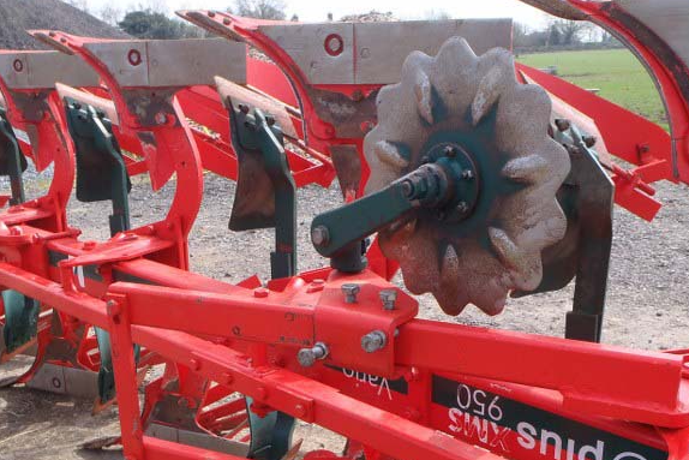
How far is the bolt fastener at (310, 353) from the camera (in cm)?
135.6
